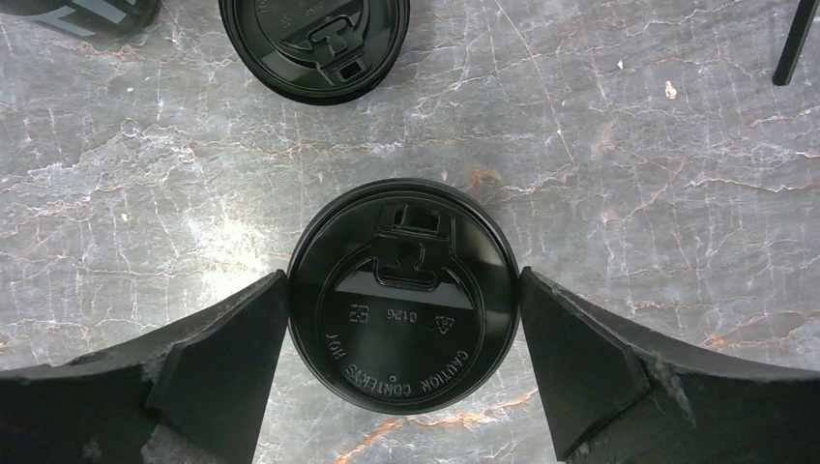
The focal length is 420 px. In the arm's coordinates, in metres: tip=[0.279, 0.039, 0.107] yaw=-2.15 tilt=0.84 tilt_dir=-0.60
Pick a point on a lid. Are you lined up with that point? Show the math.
Lid: pixel (317, 47)
Where the gripper would land if lowered vertically: (403, 280)
Error right in the picture ≈ -0.043 m
Error up in the picture ≈ 0.111 m
Picture right, in the arm's axes = (cos(yaw), sin(yaw)) = (cos(-2.15), sin(-2.15)) = (-0.547, -0.837)
Picture up, in the arm's axes = (-sin(yaw), cos(yaw)) = (0.837, -0.547)
Move = error right × picture right + error up × picture up = -0.043 × (-0.547, -0.837) + 0.111 × (0.837, -0.547) = (0.116, -0.025) m
Target = tip + move = (0.279, 0.039) + (0.116, -0.025) = (0.395, 0.014) m
Distance to move = √(0.116² + (-0.025)²) = 0.119 m
Lined up (within 0.02 m)? 0.119 ≥ 0.02, so no
